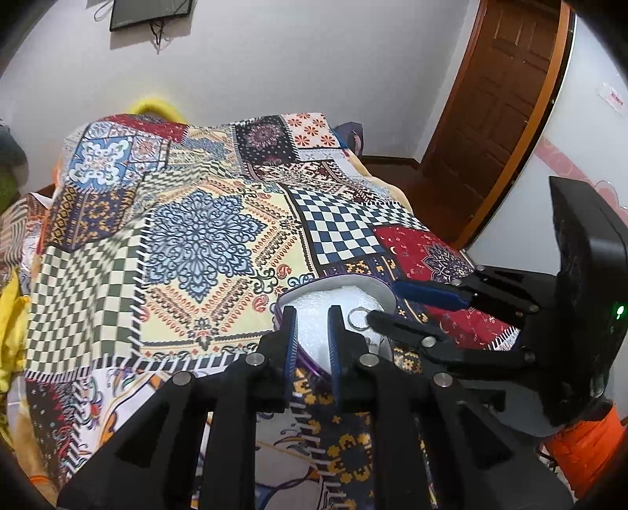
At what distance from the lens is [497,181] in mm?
842

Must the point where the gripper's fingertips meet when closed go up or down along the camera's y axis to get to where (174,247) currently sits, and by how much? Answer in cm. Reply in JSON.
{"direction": "up", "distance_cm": 4.0}

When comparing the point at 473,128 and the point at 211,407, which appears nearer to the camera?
the point at 211,407

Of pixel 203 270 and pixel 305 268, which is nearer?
pixel 203 270

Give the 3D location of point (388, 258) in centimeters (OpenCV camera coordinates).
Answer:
(8.5, 0.6, 26.8)

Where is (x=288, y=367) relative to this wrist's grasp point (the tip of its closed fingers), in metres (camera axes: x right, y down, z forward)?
(-0.009, 0.006, -0.052)

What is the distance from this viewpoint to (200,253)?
214mm

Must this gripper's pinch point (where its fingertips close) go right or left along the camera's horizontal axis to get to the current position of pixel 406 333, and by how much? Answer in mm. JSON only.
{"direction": "right", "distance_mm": 55}

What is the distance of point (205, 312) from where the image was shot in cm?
18.5

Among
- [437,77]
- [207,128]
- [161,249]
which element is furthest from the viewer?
[437,77]

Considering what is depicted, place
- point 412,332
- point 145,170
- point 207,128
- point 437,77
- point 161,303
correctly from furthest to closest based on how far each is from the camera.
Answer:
point 437,77 → point 207,128 → point 145,170 → point 161,303 → point 412,332

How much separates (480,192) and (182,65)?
202.6 cm

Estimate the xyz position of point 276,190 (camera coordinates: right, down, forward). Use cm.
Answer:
(-5.0, -8.3, 30.9)

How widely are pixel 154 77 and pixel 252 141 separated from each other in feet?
2.738

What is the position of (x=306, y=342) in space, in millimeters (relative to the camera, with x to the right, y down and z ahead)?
(-6, 65, 168)

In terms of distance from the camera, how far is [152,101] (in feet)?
2.650

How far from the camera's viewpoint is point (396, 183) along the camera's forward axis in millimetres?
1742

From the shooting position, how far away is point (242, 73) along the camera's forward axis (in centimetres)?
94.1

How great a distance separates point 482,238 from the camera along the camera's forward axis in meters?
1.021

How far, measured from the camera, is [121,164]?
0.323 m

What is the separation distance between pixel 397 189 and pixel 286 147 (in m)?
0.286

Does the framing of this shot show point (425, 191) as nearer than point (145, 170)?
No

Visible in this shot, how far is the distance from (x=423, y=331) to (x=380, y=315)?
3.3 cm

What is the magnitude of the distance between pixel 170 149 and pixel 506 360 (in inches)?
21.12

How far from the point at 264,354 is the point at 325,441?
0.381 feet

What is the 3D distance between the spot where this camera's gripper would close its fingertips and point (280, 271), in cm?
10.7

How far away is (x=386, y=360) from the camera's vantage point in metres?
0.077
